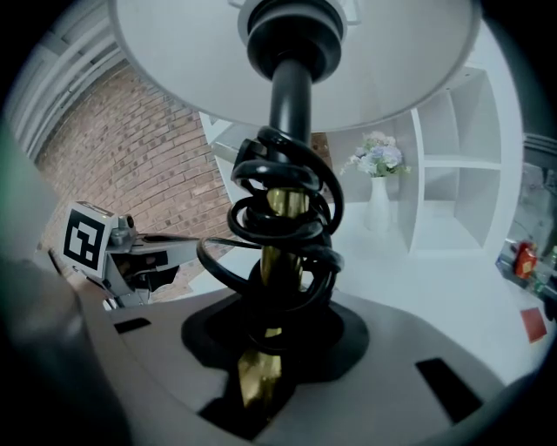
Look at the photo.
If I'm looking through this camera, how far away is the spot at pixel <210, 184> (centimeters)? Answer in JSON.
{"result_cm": 77.1}
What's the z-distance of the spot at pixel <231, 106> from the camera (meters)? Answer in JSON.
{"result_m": 0.102}
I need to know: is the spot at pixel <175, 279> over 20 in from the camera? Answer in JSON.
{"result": true}
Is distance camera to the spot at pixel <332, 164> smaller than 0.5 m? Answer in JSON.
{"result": false}
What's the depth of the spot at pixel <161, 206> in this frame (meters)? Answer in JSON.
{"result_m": 0.697}
